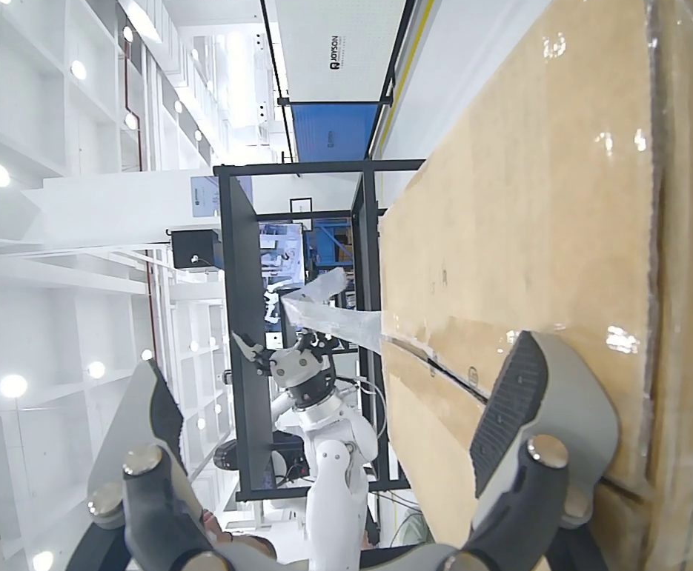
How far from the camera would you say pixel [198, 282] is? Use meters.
5.416 m

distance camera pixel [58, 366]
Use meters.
3.620 m

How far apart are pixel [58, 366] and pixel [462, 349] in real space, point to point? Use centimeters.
470.7 cm

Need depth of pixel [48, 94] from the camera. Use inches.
148.0 in

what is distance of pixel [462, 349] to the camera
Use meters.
0.168 m

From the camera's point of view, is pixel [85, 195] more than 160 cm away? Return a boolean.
True

